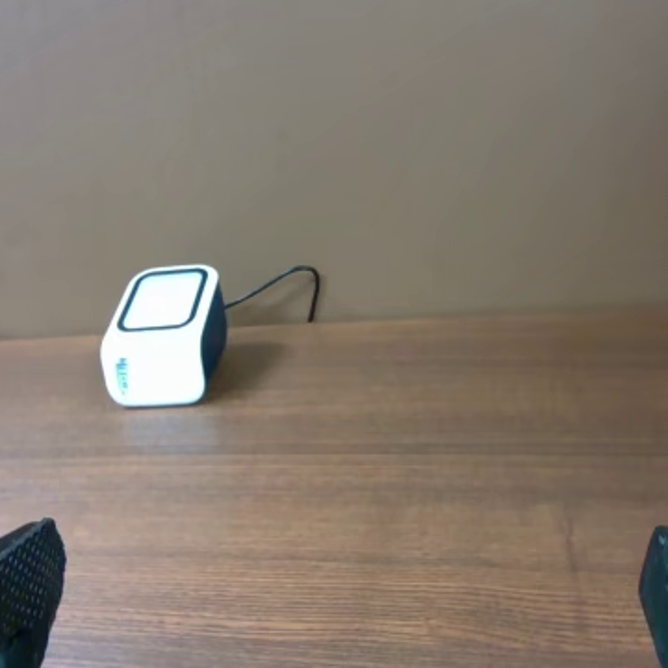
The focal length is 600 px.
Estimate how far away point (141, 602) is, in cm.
32.7
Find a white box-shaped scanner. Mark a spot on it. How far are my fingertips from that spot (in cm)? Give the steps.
Where the fingertips would meet: at (351, 553), depth ≈ 9.5 cm
White box-shaped scanner: at (166, 333), depth ≈ 50.2 cm
Forward = object depth − fingertip depth = 50.2 − 9.5 = 40.7 cm
Right of the fingertips ≈ -15.5 cm
Down from the fingertips ≈ -3.4 cm
Distance = √(forward² + right² + down²) = √(40.7² + (-15.5)² + (-3.4)²) = 43.7 cm
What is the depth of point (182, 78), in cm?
55.3
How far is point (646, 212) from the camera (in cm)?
55.7
